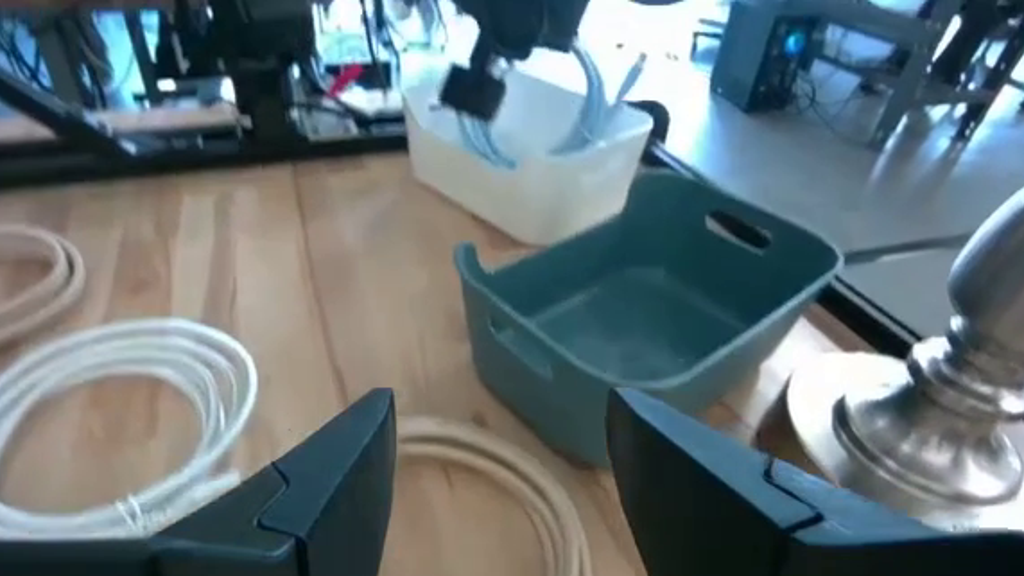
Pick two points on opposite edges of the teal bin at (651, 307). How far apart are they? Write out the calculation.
Real span ≈ 21.9 cm
Edges: (479, 376), (825, 241)
Span in pixels = √((825 - 479)² + (376 - 241)²) = 371 px
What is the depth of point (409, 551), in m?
0.27
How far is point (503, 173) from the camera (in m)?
0.45
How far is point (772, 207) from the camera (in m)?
2.39
